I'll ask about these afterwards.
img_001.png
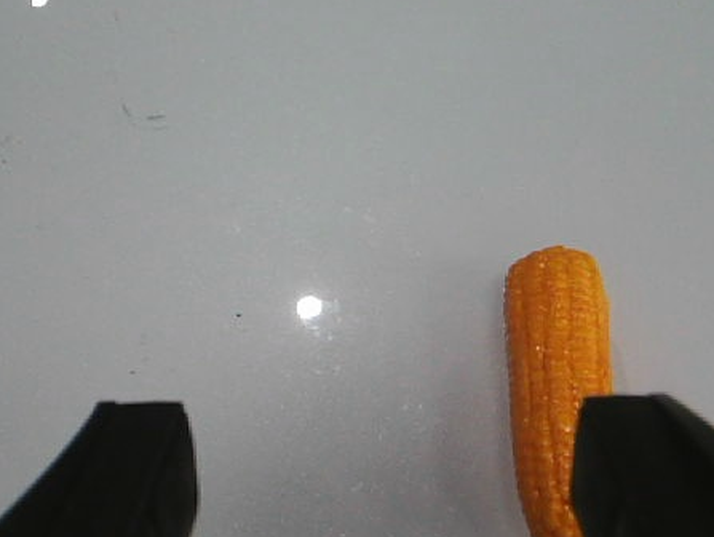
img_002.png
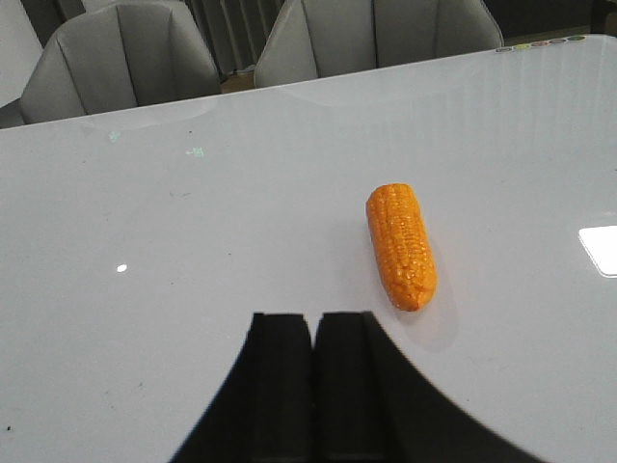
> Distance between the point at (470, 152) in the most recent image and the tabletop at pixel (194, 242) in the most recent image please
309mm
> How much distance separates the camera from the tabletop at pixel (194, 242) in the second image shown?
The camera is 468mm from the tabletop at pixel (194, 242) in the second image shown.
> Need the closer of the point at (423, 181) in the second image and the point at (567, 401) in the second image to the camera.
The point at (567, 401) in the second image is nearer.
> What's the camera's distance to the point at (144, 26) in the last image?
About 1151mm.
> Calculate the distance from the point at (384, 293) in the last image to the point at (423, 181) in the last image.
Around 170mm, point to point.
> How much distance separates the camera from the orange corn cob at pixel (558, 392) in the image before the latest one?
I'd estimate 311mm.
